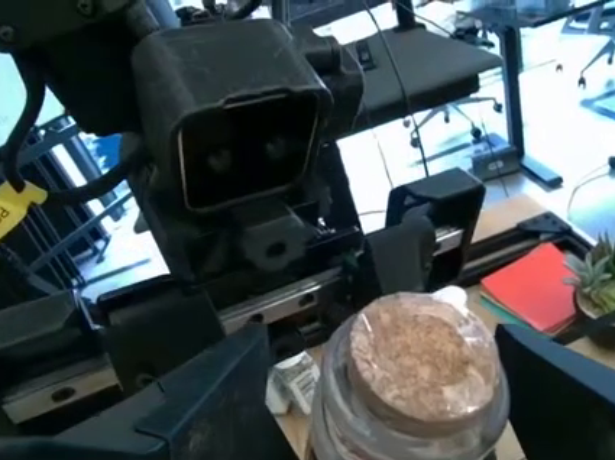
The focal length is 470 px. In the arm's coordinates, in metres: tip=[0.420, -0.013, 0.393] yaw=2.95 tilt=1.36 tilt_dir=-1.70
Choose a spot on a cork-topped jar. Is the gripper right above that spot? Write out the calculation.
Cork-topped jar: pixel (410, 407)
Spot straight below the gripper: (386, 341)
Gap right in the picture ≈ 0.004 m
Gap up in the picture ≈ -0.023 m
Picture right, in the arm's axes = (cos(yaw), sin(yaw)) = (cos(2.95), sin(2.95)) = (-0.982, 0.190)
Picture up, in the arm's axes = (-sin(yaw), cos(yaw)) = (-0.190, -0.982)
Move = gap right × picture right + gap up × picture up = 0.004 × (-0.982, 0.190) + (-0.023) × (-0.190, -0.982) = (0.000, 0.023) m
New position = tip + move = (0.420, -0.013) + (0.000, 0.023) = (0.420, 0.010) m
Length of the move = √(0.000² + 0.023²) = 0.023 m
Lined up (within 0.02 m)? 0.023 ≥ 0.02, so no
